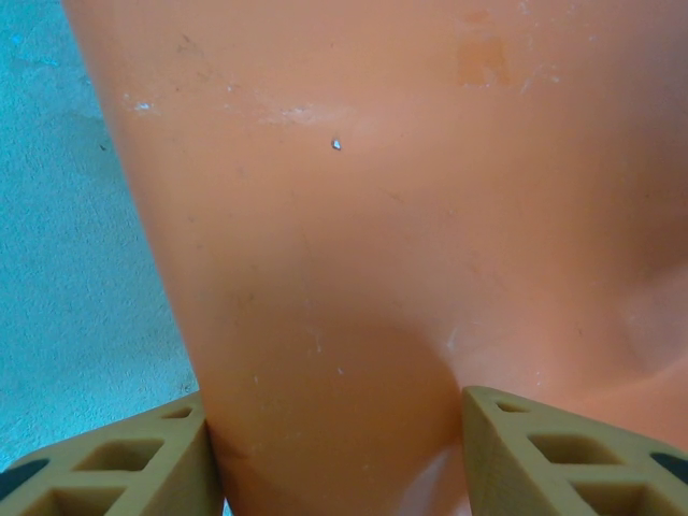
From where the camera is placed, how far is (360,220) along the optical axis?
80mm

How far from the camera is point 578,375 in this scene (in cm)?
9.9

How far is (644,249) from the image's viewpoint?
0.336ft

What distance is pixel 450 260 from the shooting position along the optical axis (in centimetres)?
8.6

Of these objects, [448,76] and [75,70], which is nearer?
[448,76]

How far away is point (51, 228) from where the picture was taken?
0.128 metres

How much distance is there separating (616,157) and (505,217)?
1.37 inches

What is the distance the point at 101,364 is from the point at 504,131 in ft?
0.436

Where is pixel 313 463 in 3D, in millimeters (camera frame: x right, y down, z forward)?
(-5, 39, 77)

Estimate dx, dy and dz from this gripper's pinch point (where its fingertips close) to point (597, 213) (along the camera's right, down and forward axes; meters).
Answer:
(0.060, -0.044, 0.004)

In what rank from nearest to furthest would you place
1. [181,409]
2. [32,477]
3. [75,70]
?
[32,477] < [181,409] < [75,70]

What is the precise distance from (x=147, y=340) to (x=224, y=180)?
0.280ft

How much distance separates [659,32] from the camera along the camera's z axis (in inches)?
4.03

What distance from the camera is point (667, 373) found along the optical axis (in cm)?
10.6

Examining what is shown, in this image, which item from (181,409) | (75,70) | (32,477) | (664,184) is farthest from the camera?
(75,70)

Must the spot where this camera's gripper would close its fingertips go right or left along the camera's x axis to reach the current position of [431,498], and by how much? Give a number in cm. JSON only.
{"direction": "right", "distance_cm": 1.8}

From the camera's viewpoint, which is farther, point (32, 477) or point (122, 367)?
point (122, 367)

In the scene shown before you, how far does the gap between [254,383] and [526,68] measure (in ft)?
0.284

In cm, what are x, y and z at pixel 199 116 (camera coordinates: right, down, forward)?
(-2.4, -2.4, 7.1)

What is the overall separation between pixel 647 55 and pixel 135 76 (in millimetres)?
115

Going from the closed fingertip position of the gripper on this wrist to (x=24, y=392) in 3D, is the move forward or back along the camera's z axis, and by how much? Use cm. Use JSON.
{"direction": "forward", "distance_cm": 3.1}

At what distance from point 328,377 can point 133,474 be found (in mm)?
34

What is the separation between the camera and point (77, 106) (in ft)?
0.429

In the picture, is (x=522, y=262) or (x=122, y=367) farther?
(x=122, y=367)

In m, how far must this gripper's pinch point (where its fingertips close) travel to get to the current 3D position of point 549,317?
0.052

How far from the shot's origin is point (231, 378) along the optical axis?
0.074 metres

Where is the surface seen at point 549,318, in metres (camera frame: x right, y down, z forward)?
(0.048, 0.015, 0.096)
